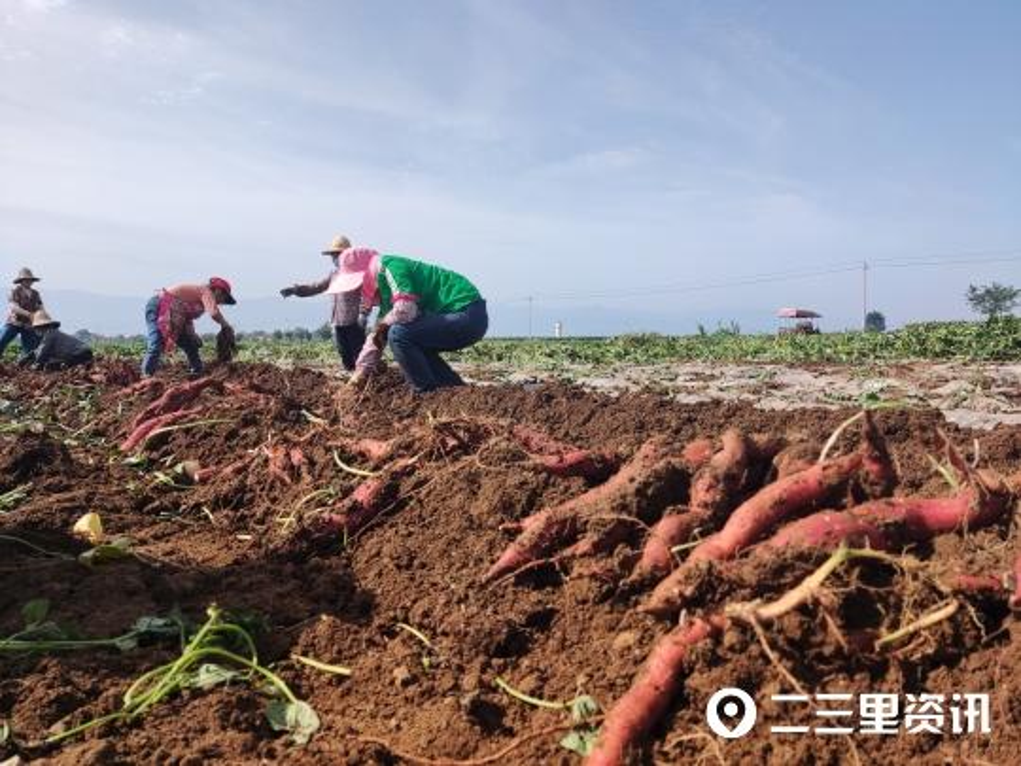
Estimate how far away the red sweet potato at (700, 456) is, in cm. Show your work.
Edge pixels: (684, 462), (713, 442)
Actual span ≈ 13.0 cm
Span in pixels = √((713 − 684)² + (462 − 442)²) = 35 px
Focal length ≈ 890 px
Depth = focal length × actual span / span in pixels = 890 × 13.0 / 35 = 330.6 cm
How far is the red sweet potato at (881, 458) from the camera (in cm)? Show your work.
Edge pixels: (871, 410), (879, 496)
Actual span ≈ 26.6 cm
Span in pixels = √((879 − 871)² + (496 − 410)²) = 86 px
Depth = focal length × actual span / span in pixels = 890 × 26.6 / 86 = 275.3 cm
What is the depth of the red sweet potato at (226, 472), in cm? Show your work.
Edge pixels: (193, 477), (251, 461)
Actual span ≈ 36.0 cm
Span in pixels = √((251 − 193)² + (477 − 461)²) = 60 px
Depth = focal length × actual span / span in pixels = 890 × 36.0 / 60 = 534.0 cm
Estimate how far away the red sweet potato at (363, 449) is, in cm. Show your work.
Edge pixels: (331, 444), (395, 446)
Actual span ≈ 34.1 cm
Span in pixels = √((395 − 331)² + (446 − 444)²) = 64 px
Depth = focal length × actual span / span in pixels = 890 × 34.1 / 64 = 474.2 cm
